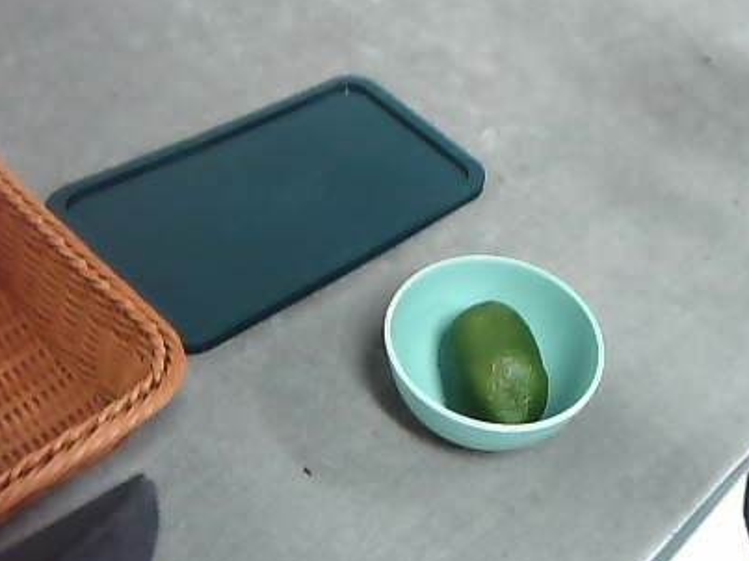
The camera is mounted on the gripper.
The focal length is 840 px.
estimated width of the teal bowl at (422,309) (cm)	12.1
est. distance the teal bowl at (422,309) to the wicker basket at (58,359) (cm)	20.1
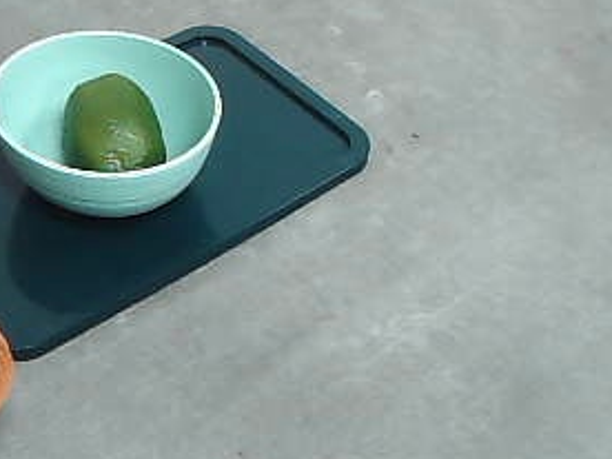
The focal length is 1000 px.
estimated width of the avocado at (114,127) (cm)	5.0
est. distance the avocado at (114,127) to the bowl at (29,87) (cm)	5.7
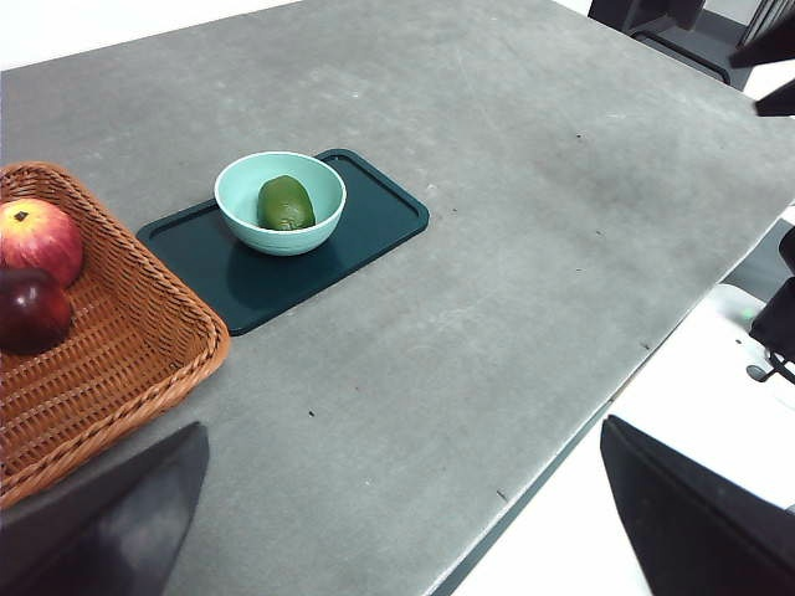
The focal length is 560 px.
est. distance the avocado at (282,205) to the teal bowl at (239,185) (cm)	5.3
